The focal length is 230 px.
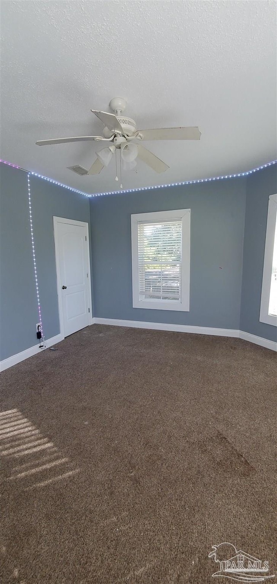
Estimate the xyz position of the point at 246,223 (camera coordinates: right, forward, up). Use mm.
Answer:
(1672, 3490, 1069)

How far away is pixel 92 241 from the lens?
14.9 feet

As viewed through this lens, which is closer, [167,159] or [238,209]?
[167,159]

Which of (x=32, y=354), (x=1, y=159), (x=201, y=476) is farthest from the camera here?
(x=32, y=354)

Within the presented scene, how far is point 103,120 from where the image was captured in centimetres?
147

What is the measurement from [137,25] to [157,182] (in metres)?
2.54

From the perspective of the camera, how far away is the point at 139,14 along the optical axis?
3.70ft

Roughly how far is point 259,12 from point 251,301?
308 cm

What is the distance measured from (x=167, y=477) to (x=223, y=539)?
40 centimetres

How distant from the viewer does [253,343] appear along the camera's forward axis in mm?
3525

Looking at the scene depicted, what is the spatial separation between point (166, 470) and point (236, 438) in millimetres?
635

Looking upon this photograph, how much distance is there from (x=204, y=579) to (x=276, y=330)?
286 cm

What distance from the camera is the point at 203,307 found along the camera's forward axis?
3951 millimetres

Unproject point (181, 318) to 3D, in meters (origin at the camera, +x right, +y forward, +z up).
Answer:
(0.79, 4.13, -0.49)

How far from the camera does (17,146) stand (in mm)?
2355

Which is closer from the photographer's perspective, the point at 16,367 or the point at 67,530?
the point at 67,530

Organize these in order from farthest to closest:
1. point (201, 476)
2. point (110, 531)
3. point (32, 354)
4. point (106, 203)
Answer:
1. point (106, 203)
2. point (32, 354)
3. point (201, 476)
4. point (110, 531)

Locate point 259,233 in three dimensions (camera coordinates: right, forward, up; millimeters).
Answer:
(1765, 3287, 855)

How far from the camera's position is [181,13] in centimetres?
112

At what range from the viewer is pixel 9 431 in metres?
1.88

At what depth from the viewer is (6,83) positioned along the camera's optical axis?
1522 millimetres

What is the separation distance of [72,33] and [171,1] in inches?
20.9

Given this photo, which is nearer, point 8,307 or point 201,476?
point 201,476
